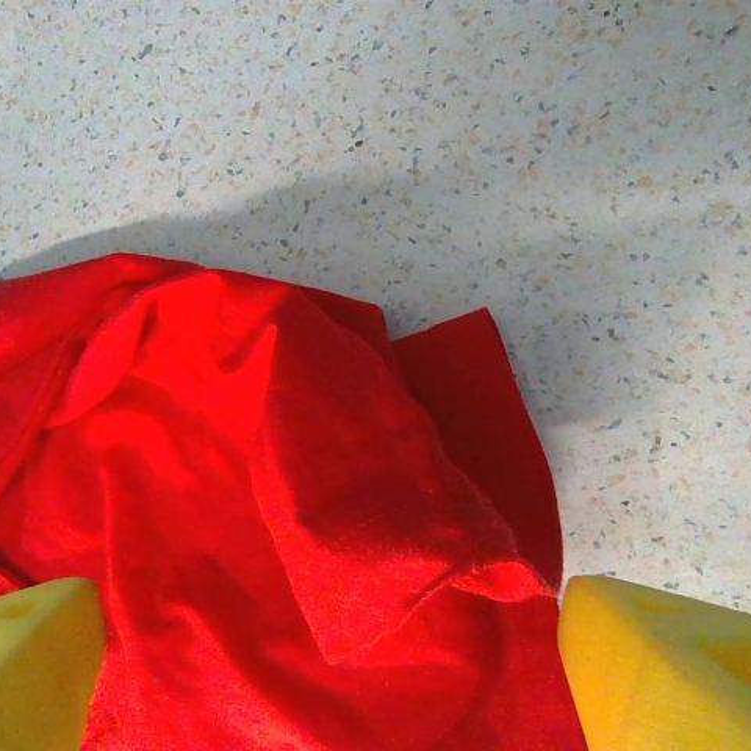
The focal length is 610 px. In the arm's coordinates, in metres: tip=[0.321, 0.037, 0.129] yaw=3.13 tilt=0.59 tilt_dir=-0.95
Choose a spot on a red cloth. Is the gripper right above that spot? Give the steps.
Red cloth: pixel (304, 504)
Going straight down, the gripper lands at: (382, 561)
Offset right in the picture ≈ -0.019 m
Offset up in the picture ≈ 0.008 m
Picture right, in the arm's axes = (cos(yaw), sin(yaw)) = (cos(3.13), sin(3.13)) = (-1.000, 0.012)
Picture up, in the arm's axes = (-sin(yaw), cos(yaw)) = (-0.012, -1.000)
Move = offset right × picture right + offset up × picture up = -0.019 × (-1.000, 0.012) + 0.008 × (-0.012, -1.000) = (0.019, -0.008) m
Target = tip + move = (0.321, 0.037) + (0.019, -0.008) = (0.340, 0.029) m
Length of the move = √(0.019² + (-0.008)²) = 0.021 m
Lined up (within 0.02 m)? 0.021 ≥ 0.02, so no
